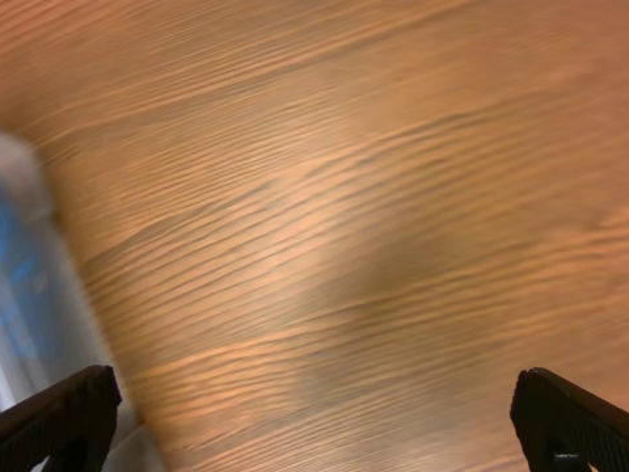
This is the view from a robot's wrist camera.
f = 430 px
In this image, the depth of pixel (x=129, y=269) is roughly 0.373 m.
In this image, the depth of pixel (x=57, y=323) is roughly 0.336 m.
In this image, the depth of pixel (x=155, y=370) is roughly 0.374 m.
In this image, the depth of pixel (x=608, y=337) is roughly 0.346 m.
